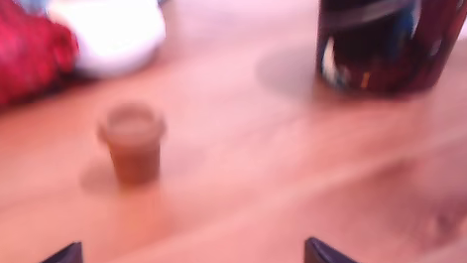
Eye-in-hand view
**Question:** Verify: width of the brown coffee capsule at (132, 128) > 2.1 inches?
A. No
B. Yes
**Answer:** A

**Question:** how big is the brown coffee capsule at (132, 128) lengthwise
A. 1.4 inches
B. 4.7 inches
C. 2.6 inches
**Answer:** A

